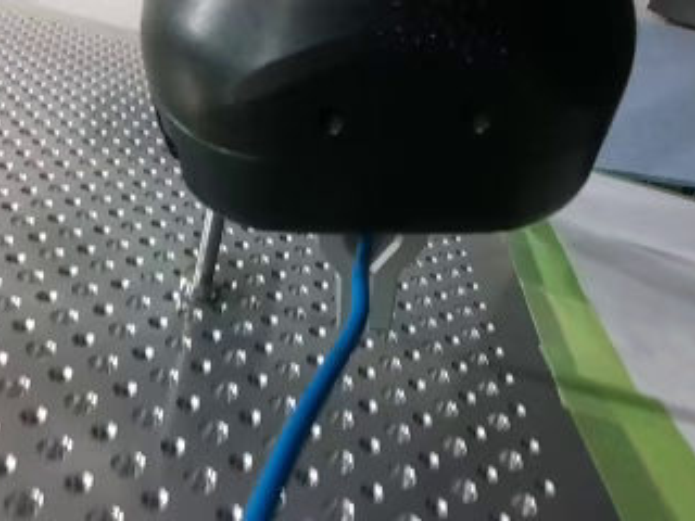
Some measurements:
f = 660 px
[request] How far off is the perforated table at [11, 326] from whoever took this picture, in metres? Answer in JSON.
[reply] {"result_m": 0.213}
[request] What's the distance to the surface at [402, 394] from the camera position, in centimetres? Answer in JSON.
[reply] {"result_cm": 24.3}
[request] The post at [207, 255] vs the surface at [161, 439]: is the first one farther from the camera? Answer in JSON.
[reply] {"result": true}
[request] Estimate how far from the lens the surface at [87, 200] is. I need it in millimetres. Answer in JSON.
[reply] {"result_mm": 308}
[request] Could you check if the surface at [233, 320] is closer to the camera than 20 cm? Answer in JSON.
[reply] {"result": false}
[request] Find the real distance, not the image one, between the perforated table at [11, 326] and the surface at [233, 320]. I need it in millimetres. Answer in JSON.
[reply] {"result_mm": 78}
